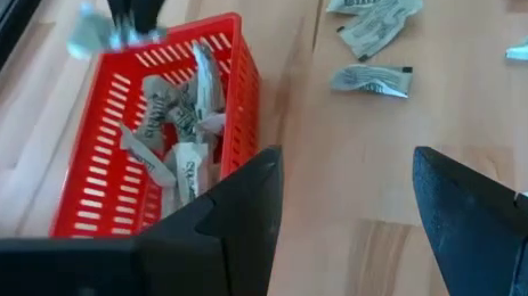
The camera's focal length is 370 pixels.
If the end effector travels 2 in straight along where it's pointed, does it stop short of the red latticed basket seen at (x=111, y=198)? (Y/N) Y
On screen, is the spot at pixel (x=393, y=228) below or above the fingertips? Below
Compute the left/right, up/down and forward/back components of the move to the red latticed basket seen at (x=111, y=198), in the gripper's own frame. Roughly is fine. Left 0.15 m, down 0.09 m and forward 0.11 m
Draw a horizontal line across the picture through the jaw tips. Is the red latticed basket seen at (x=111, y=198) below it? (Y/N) Y
